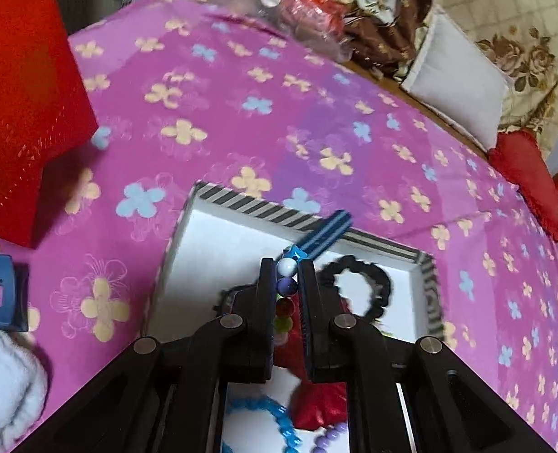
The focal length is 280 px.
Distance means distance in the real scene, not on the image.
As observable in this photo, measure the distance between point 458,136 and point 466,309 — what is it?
632 mm

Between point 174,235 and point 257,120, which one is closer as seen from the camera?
point 174,235

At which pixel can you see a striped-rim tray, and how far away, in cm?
[243, 203], 21.1 cm

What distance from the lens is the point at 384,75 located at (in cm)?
67.7

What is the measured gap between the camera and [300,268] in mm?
116

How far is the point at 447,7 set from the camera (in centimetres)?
58.8

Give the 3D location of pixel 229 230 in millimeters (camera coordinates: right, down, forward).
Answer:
(-40, 3, 224)

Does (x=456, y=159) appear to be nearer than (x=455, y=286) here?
No

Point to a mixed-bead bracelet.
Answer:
(287, 282)

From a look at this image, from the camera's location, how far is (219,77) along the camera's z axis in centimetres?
33.5

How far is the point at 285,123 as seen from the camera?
1.085ft

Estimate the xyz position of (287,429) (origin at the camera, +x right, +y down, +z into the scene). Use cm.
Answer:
(0.5, 13.8, 15.3)

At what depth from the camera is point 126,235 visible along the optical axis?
0.630 feet

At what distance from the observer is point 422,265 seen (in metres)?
0.251

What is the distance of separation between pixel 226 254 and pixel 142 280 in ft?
0.221

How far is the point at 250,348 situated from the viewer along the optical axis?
0.246 feet

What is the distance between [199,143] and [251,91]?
0.134 metres

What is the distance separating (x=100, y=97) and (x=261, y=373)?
0.328m

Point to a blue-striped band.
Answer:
(329, 232)

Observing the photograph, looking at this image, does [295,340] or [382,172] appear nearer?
[295,340]
